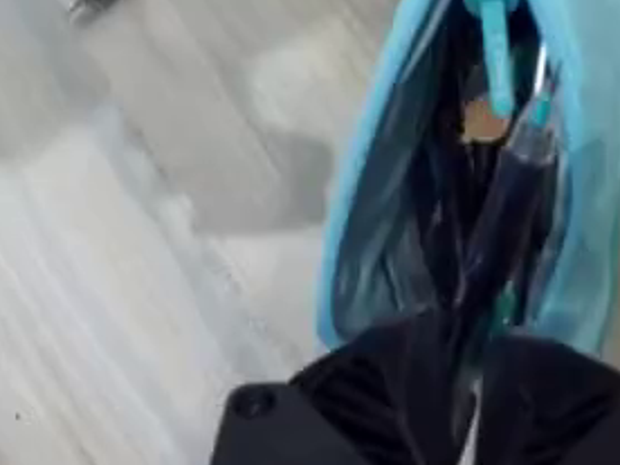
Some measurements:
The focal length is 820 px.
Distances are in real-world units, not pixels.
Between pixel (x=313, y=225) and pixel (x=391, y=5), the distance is 4.1 inches.
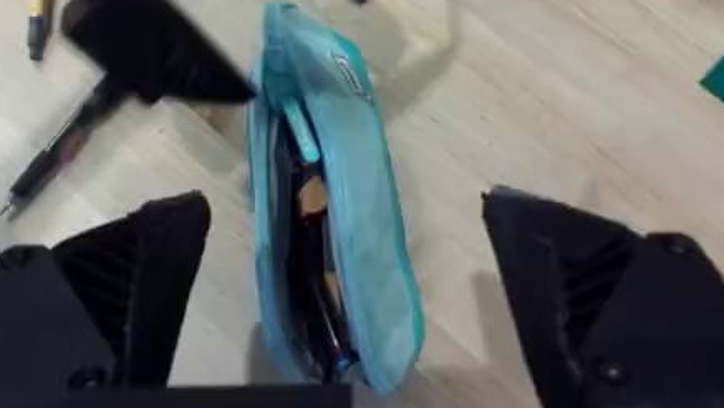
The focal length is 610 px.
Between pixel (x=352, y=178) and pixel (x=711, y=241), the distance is 9.4 inches.
